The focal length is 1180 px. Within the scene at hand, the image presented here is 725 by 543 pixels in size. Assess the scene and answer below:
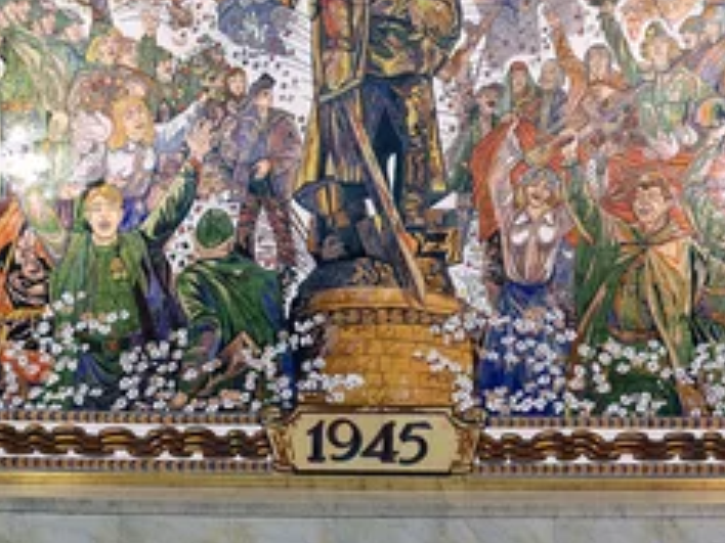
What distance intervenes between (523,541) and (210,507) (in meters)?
1.71

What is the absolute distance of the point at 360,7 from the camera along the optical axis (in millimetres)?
7303

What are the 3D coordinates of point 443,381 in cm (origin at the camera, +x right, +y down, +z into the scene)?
(49, 66, 709)

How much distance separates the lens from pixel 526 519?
6441 mm

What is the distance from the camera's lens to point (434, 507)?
6.49 m

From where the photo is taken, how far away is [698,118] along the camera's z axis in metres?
7.19

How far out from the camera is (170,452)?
7142 millimetres

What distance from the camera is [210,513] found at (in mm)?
6499

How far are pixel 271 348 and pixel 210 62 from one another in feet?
5.92

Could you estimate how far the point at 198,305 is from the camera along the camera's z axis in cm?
716

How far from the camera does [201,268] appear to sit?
717cm

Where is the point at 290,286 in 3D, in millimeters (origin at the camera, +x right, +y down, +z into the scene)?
(-431, 87, 7161)

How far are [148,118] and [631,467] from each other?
3.61m

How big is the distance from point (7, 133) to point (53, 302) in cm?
108

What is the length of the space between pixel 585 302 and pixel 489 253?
0.65 meters

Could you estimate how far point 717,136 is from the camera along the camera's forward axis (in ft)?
23.6

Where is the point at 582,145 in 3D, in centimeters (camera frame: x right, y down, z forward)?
(135, -78, 718)

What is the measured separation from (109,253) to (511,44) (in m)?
2.78
